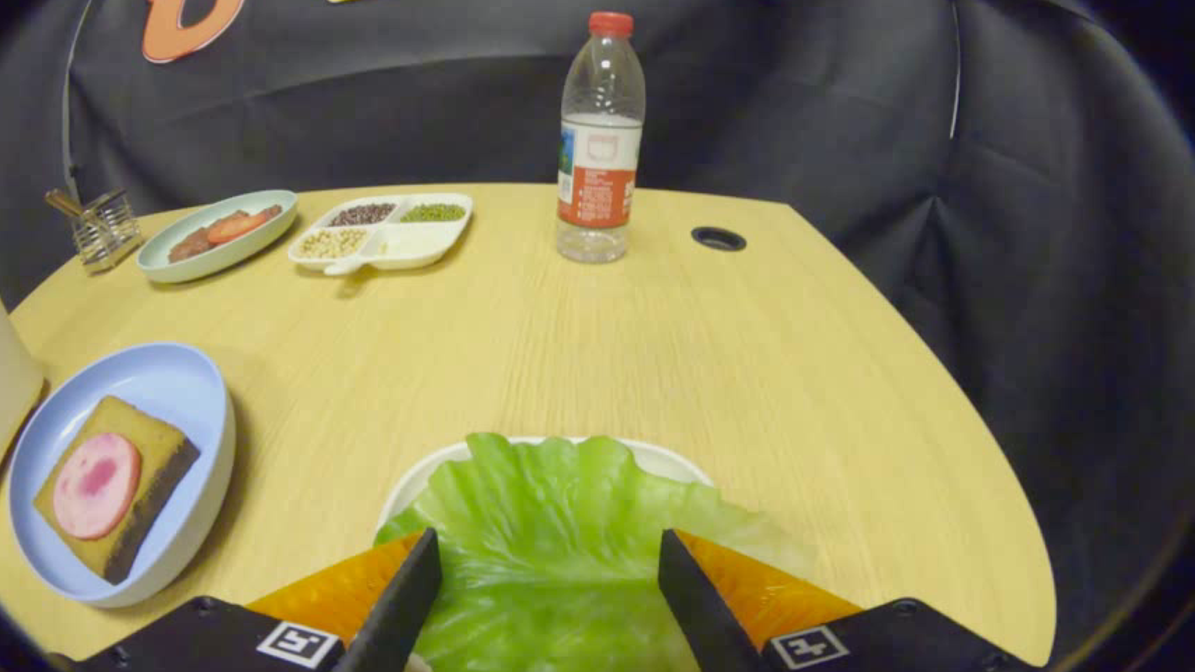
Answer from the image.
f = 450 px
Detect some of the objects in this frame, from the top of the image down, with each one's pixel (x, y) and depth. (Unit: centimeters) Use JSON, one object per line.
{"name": "clear plastic bottle", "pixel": [602, 115], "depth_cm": 28.8}
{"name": "white divided plate", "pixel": [389, 244], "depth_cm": 37.4}

